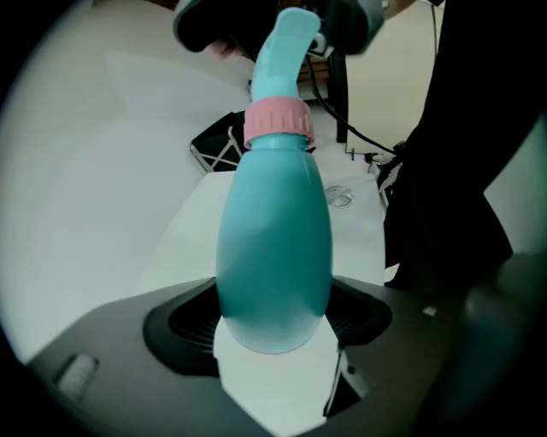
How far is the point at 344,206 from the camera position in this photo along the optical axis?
0.834 feet

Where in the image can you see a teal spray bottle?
(273, 247)

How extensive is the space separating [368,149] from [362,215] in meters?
1.445

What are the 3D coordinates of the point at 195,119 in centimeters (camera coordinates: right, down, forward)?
(-70.4, -87.2, 88.5)

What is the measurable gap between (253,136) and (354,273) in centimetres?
23.2

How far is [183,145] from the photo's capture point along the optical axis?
85.9 cm

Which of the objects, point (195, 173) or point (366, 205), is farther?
point (195, 173)

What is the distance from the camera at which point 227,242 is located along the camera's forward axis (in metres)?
0.063

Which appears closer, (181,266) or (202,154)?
(181,266)

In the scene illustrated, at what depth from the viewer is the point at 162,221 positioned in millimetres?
831

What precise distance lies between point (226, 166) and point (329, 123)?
6.319ft

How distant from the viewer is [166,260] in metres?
0.307

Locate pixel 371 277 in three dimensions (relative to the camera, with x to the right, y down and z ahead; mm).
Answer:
(160, 102, 170)

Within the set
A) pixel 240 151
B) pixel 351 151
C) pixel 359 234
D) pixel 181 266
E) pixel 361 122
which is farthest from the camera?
pixel 351 151

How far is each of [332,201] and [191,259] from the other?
371 mm

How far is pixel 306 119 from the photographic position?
0.206ft

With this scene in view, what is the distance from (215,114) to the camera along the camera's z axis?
105.7 centimetres

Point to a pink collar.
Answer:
(279,122)

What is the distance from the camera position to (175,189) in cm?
88.4
